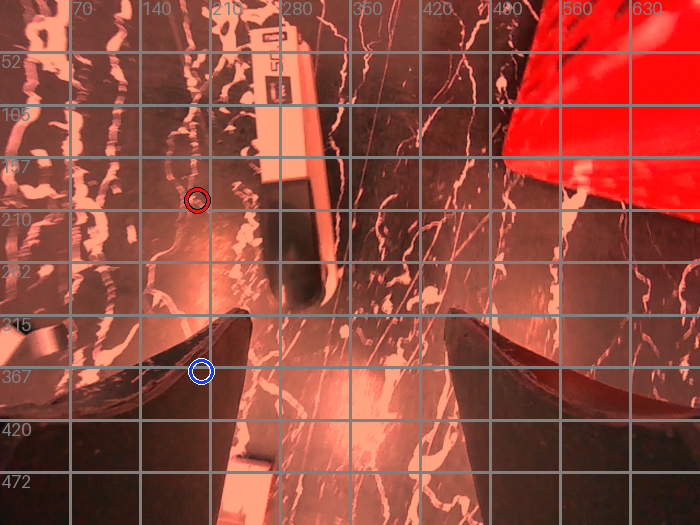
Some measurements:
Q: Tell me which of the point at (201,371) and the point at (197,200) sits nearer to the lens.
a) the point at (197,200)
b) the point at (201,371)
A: b
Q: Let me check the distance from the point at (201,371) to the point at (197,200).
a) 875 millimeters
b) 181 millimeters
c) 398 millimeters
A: b
